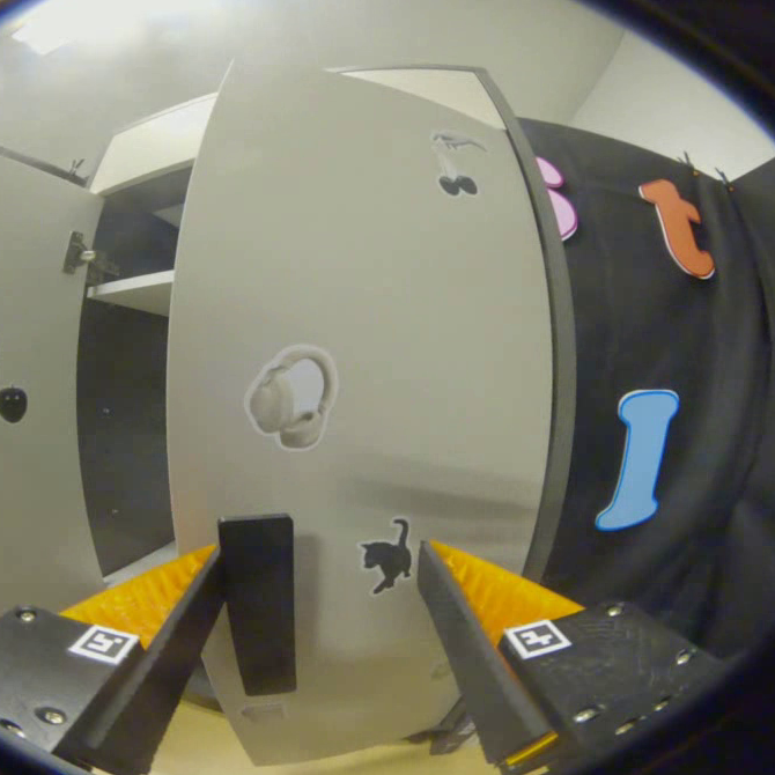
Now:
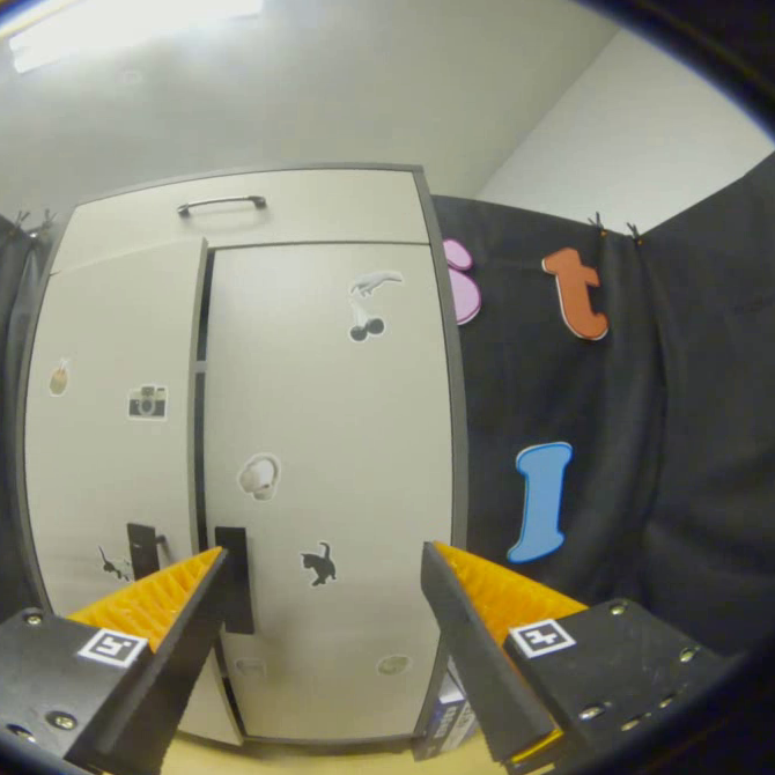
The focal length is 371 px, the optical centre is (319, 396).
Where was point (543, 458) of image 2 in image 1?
[647, 406]
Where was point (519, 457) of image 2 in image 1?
[623, 402]
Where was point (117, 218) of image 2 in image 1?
[158, 135]
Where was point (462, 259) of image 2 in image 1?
[553, 177]
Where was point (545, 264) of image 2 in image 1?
[642, 192]
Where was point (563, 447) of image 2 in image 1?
[669, 395]
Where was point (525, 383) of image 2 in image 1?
[631, 317]
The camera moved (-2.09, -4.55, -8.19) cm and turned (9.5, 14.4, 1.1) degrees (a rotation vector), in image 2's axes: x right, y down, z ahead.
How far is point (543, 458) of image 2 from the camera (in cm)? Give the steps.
Same point in image 1: (647, 406)
Lens distortion: too large to triangulate
Depth by eye ≈ 67.8 cm
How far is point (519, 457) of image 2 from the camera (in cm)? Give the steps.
Same point in image 1: (623, 402)
Lens distortion: too large to triangulate
Depth by eye ≈ 68.2 cm
